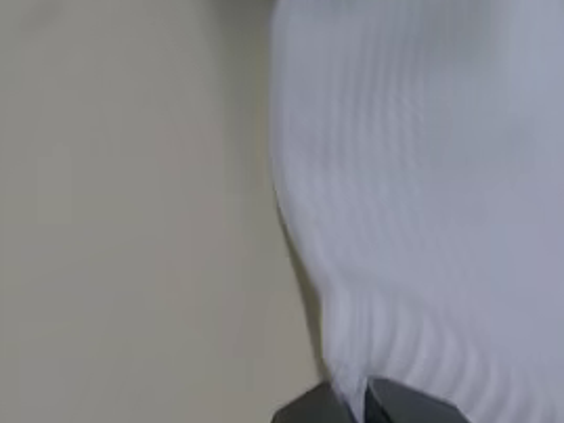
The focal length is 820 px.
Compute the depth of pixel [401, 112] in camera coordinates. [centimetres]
about 15.5 centimetres
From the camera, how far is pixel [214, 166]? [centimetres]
about 15.5 centimetres
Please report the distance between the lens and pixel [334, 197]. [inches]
about 5.6 inches
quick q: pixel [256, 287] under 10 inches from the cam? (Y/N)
Y
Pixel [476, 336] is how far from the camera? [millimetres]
about 116 millimetres
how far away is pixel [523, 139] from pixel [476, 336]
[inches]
about 2.0 inches
